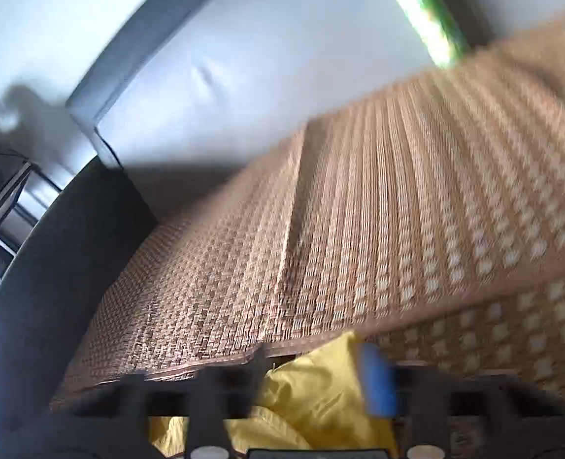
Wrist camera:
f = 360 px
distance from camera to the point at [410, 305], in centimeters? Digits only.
22.3
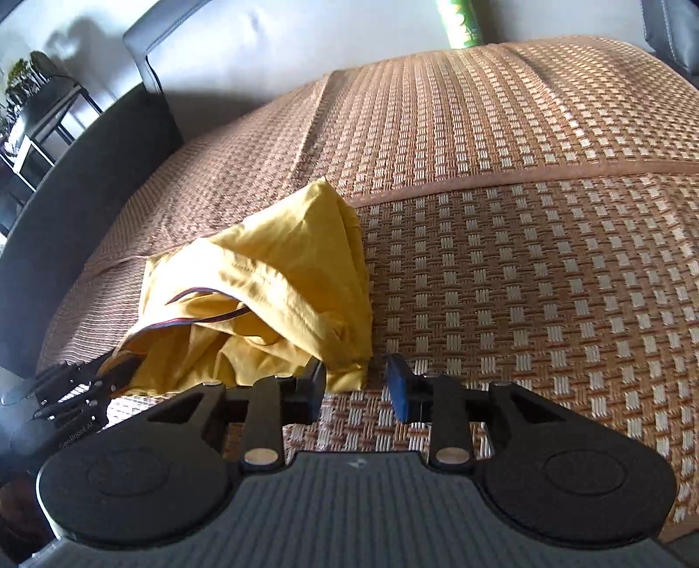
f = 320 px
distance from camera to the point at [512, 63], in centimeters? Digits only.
31.2
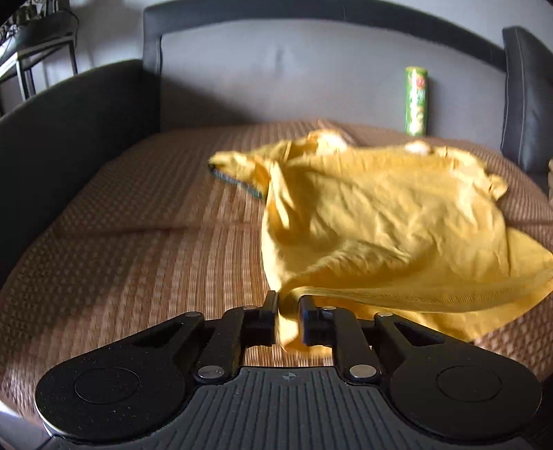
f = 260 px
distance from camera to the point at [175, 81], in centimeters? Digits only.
64.9
